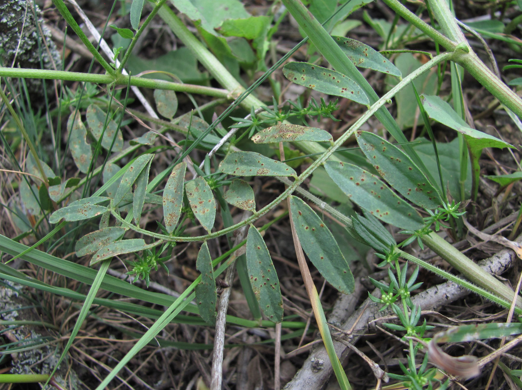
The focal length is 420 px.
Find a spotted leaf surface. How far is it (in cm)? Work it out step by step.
Position in the image: (373, 195)
Edge pixels: (326, 162), (421, 227)
Apparent span = √((421 − 326)² + (227 − 162)²) = 115 px
Real span ≈ 2.8 cm
Depth = focal length × real span ÷ apparent span = 420 × 2.8 ÷ 115 = 10.2 cm
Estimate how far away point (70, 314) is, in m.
0.140
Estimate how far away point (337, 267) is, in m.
0.104
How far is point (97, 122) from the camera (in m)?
0.141
